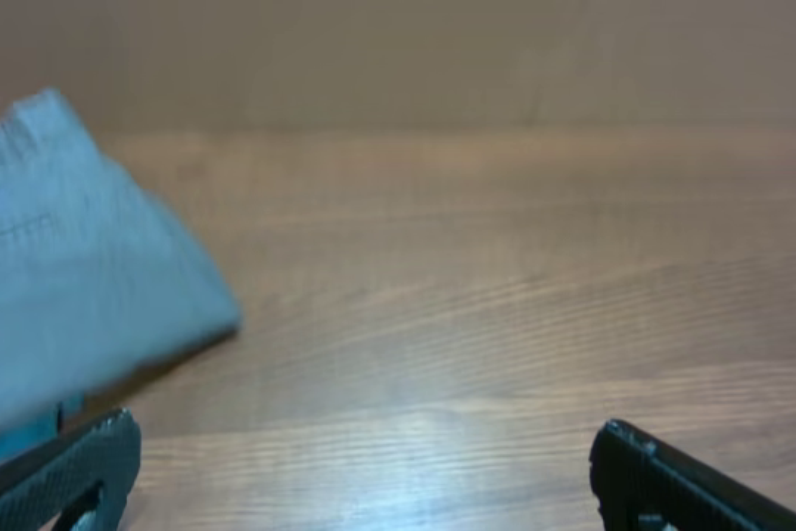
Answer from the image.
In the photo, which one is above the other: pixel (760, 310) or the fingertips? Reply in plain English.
Pixel (760, 310) appears above the fingertips in the photo.
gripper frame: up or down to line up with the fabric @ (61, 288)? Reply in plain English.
Move down.
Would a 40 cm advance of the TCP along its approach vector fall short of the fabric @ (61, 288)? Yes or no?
No.
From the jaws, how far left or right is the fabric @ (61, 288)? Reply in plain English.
Something like 21.7 cm left.
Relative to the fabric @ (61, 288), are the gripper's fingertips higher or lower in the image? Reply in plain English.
In the image, the gripper's fingertips appear lower than the fabric @ (61, 288).
